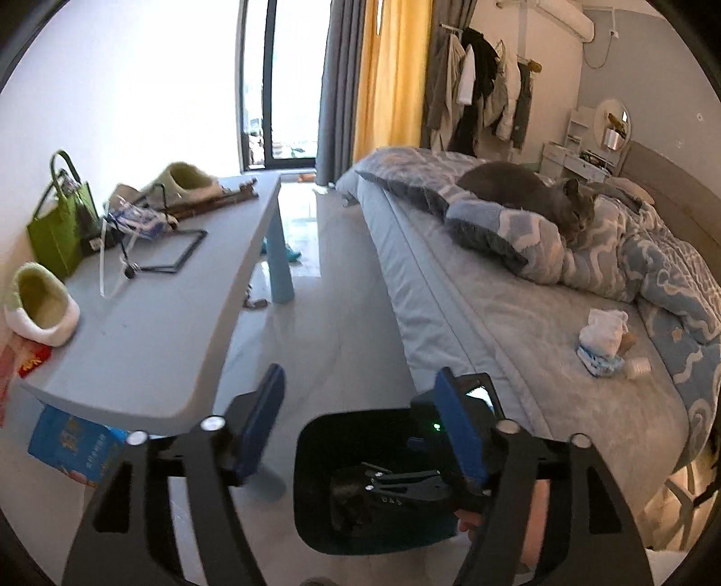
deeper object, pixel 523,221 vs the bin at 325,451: the bin at 325,451
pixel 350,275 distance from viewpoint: 111.4 centimeters
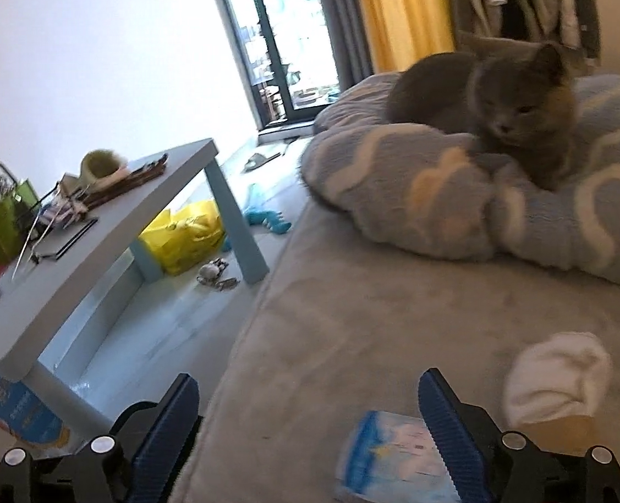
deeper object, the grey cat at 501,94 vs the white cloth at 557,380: the grey cat
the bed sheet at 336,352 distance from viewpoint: 22.0 centimeters
